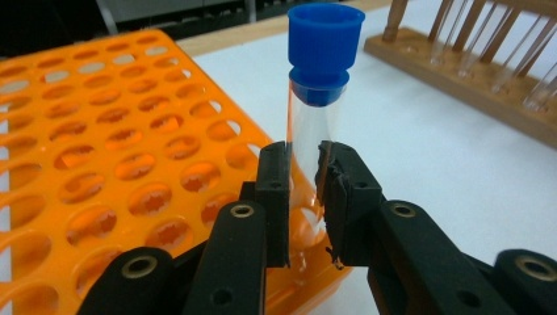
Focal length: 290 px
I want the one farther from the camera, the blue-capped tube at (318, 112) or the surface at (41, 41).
the surface at (41, 41)
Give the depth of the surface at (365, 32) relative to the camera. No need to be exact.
approx. 360 mm
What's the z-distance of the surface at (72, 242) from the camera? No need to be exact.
approx. 105 mm
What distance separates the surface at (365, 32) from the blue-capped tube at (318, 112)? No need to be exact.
approx. 349 mm
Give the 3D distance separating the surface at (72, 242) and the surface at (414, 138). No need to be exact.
approx. 218 mm
